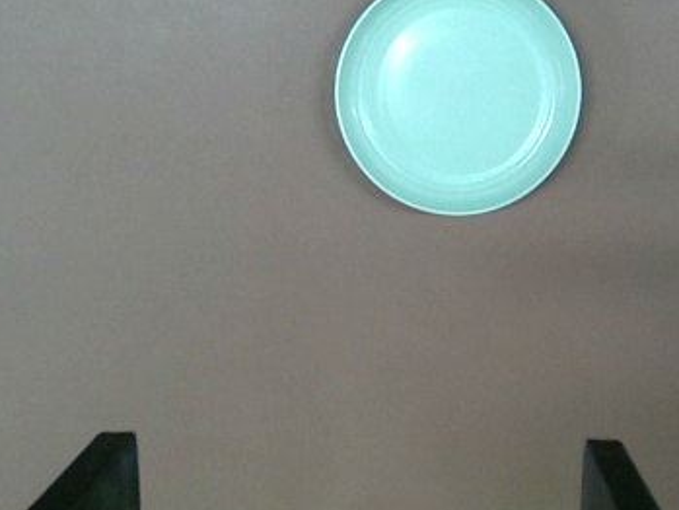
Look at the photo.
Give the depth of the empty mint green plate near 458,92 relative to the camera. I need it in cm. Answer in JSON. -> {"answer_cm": 61.6}
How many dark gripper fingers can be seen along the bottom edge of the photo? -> Two fingers
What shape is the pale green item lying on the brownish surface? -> It is round.
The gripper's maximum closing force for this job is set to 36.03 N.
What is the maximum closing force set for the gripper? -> The maximum closing force is set to 36.03 N.
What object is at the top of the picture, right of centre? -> A plate
